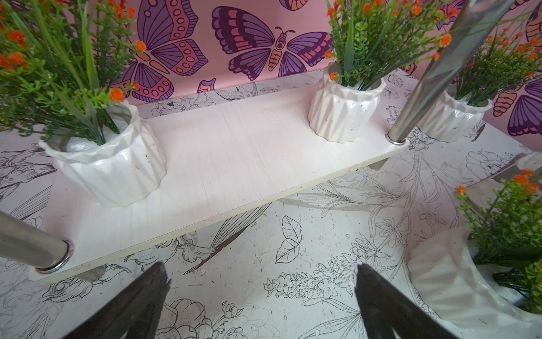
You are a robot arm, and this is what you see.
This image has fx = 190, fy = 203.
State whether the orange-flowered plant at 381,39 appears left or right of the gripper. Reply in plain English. The lateral correction needed for the orange-flowered plant at 381,39 is to the right.
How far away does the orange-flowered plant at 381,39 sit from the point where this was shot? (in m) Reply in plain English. The orange-flowered plant at 381,39 appears at a camera distance of 0.20m.
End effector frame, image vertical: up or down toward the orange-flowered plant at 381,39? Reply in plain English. To point right at the orange-flowered plant at 381,39, the image-frame shift for the gripper is up.
